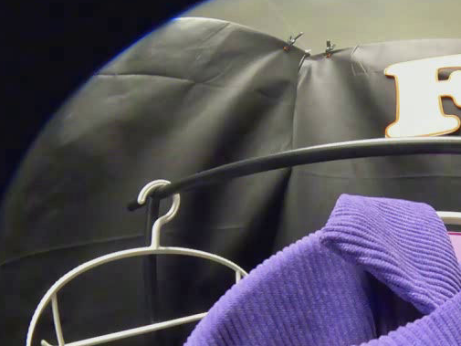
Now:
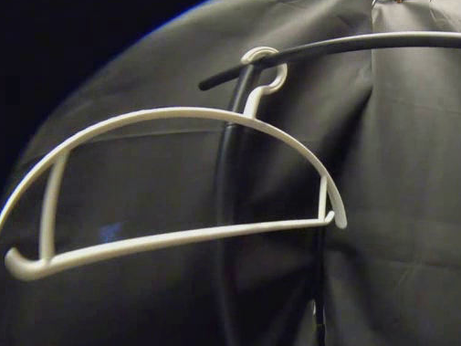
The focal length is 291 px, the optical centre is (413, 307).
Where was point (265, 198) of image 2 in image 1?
[207, 281]
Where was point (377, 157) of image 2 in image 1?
[299, 232]
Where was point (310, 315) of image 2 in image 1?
out of view
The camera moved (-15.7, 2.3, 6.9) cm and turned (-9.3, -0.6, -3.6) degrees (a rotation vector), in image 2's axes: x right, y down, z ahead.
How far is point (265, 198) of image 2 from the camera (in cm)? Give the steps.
Same point in image 1: (207, 281)
Lens distortion: too large to triangulate
Depth by eye ≈ 34.4 cm
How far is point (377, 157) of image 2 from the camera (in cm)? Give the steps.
Same point in image 1: (299, 232)
Lens distortion: too large to triangulate
Depth by eye ≈ 46.8 cm
